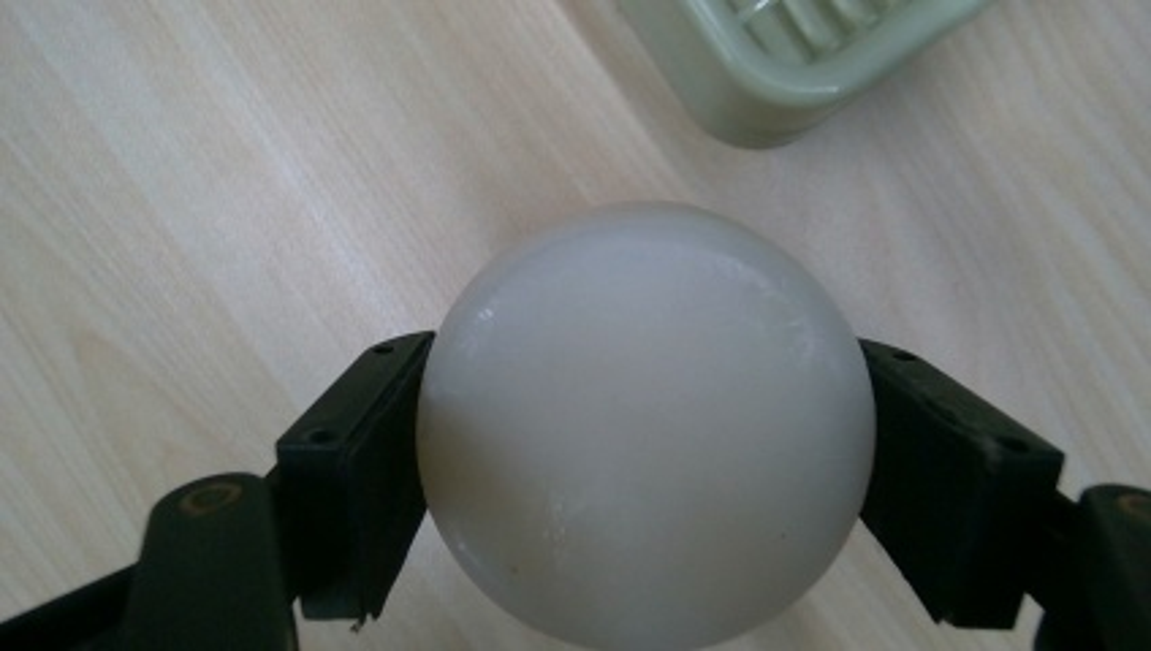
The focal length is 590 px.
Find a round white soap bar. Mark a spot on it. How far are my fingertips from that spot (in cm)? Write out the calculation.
Where the fingertips would meet: pixel (621, 359), depth ≈ 11.2 cm
Round white soap bar: pixel (650, 410), depth ≈ 7.4 cm
Ahead = object depth - fingertip depth = 7.4 - 11.2 = -3.8 cm
Right of the fingertips ≈ 0.1 cm
Down from the fingertips ≈ 0.4 cm
Distance = √(ahead² + right² + down²) = √((-3.8)² + 0.1² + 0.4²) = 3.8 cm
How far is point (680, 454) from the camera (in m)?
0.074
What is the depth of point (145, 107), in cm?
14.5
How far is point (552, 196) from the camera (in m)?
0.145
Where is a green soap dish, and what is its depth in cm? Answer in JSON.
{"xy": [764, 61], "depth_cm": 11.0}
